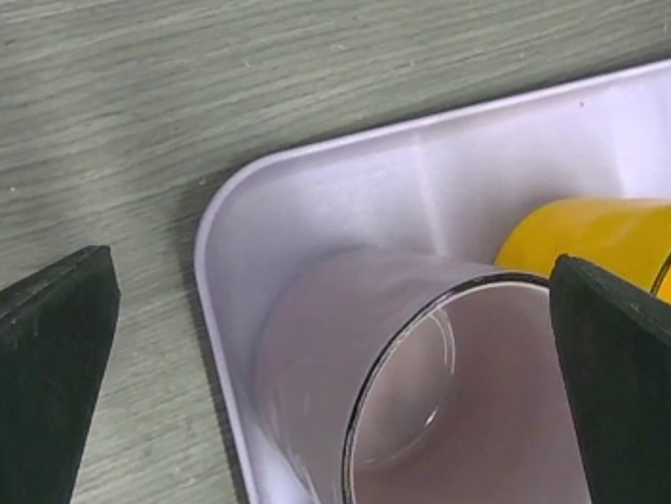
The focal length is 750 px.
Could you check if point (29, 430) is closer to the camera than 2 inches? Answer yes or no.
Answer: No.
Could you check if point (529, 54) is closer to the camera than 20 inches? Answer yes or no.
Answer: Yes.
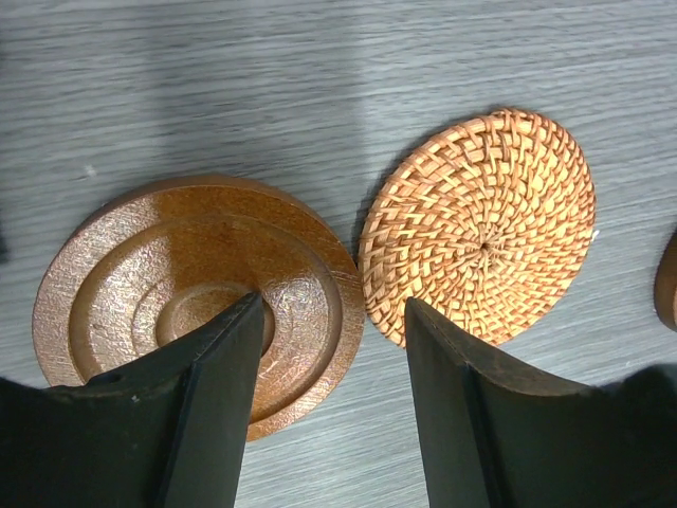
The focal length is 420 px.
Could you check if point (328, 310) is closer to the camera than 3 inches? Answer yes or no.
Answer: No.
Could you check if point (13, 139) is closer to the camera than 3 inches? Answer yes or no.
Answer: No.
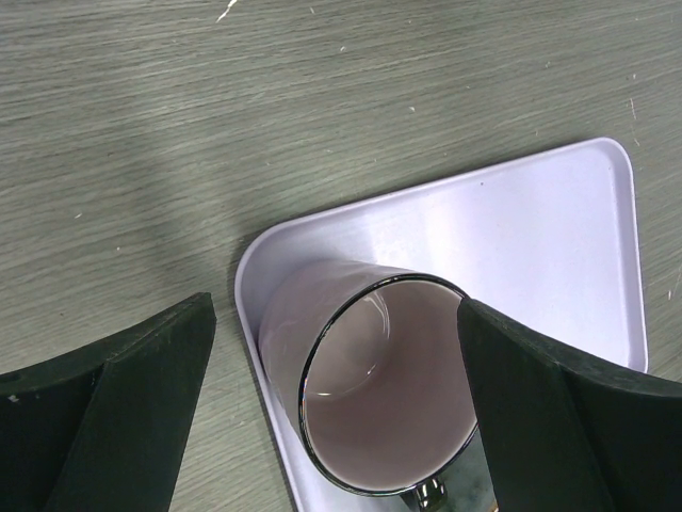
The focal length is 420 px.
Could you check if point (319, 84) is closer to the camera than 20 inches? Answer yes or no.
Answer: Yes.
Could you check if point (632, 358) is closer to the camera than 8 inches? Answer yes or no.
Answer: No.
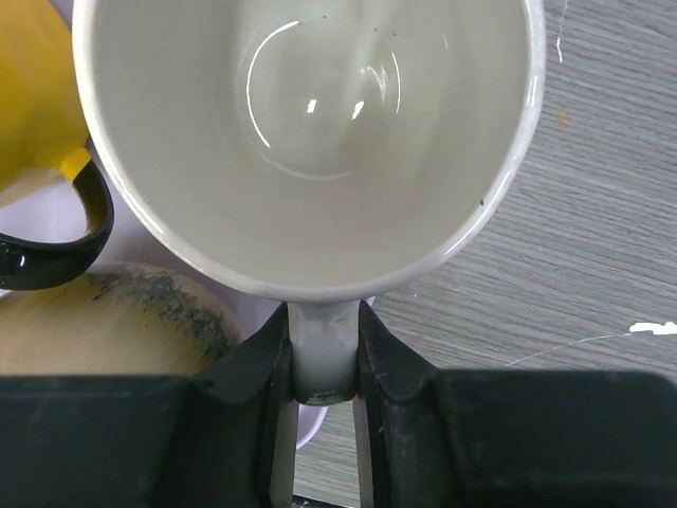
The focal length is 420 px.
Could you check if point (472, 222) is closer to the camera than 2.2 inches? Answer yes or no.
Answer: No.
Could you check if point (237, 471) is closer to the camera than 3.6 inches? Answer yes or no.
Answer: Yes.
